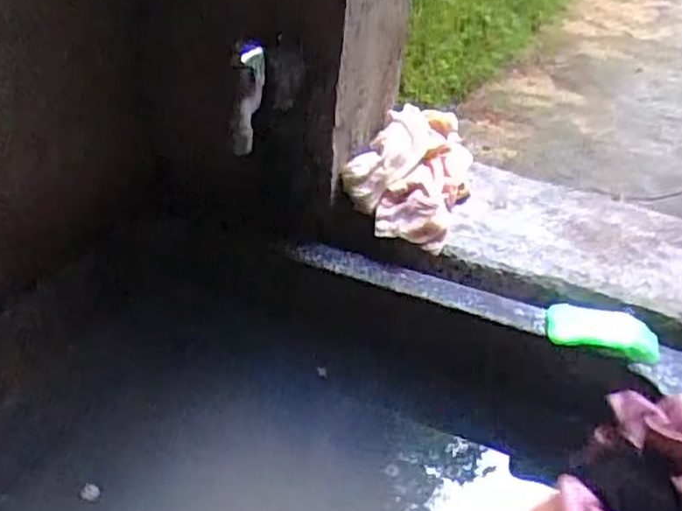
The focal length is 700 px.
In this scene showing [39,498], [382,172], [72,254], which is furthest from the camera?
[382,172]

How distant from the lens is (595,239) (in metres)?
0.704

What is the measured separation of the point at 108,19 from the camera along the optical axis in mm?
551

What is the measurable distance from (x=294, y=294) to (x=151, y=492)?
217 mm

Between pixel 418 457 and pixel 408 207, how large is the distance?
0.247m

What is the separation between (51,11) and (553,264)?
0.494m

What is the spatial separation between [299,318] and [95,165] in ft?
0.766

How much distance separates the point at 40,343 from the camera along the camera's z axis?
1.982 ft

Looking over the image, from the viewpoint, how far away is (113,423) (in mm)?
626

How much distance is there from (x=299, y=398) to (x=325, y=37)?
33.3 centimetres

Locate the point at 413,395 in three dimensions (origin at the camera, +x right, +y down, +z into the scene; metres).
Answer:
(0.069, 0.133, 0.664)

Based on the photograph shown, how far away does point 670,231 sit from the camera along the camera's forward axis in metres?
0.720

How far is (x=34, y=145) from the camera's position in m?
0.603

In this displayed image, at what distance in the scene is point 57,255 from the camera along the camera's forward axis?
2.020 ft

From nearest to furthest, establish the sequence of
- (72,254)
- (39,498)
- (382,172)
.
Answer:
(39,498)
(72,254)
(382,172)

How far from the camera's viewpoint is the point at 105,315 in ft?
2.074

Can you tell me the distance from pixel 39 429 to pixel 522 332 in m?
0.418

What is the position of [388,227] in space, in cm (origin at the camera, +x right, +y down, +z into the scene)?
(4.6, -2.8, 67.7)

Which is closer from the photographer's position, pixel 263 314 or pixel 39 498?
pixel 39 498

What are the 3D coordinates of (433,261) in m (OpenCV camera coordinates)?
(0.090, 0.005, 0.674)

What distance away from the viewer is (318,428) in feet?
2.249

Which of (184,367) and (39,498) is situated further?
(184,367)
